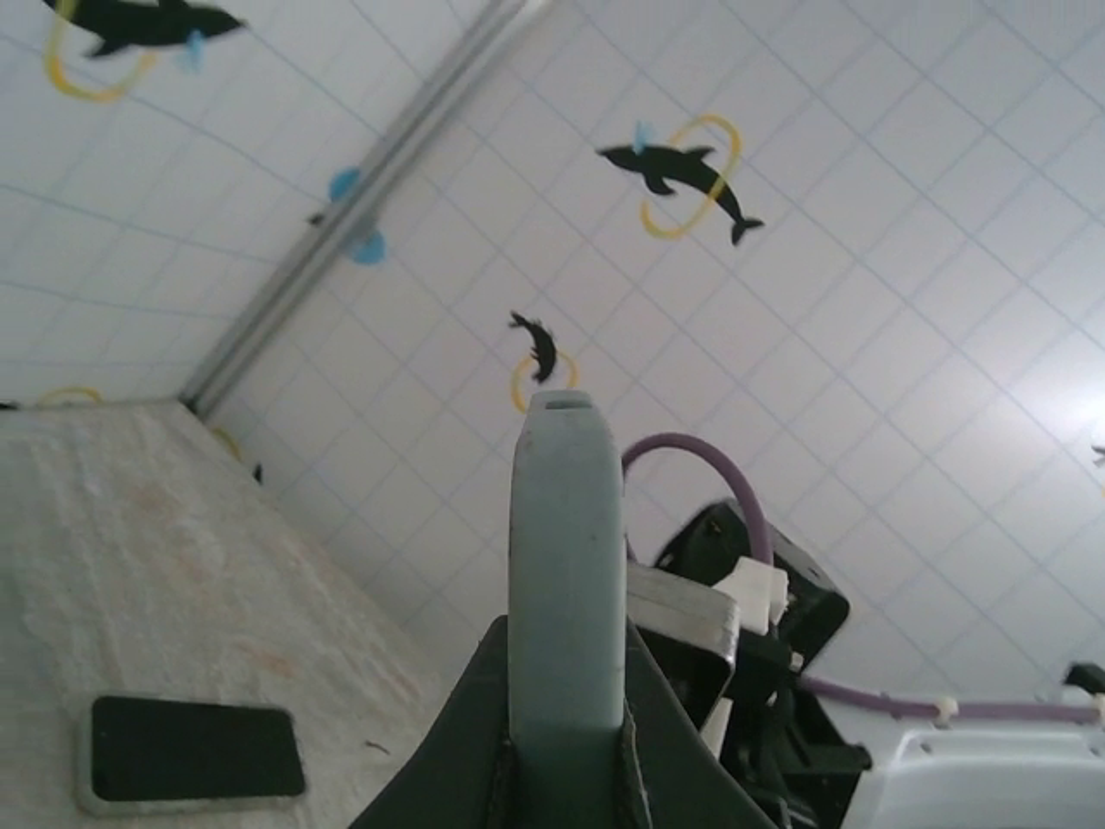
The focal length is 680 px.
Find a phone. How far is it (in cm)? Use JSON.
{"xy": [156, 755], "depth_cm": 41.4}
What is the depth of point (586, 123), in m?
0.725
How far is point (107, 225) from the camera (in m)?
0.527
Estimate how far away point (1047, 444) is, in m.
0.682
